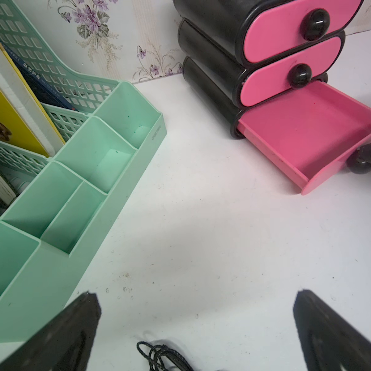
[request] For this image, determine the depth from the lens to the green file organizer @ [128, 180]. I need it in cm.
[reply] Roughly 31.5 cm
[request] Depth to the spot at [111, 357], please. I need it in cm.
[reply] Roughly 22.7 cm
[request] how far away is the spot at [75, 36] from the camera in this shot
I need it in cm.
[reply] Roughly 42.3 cm
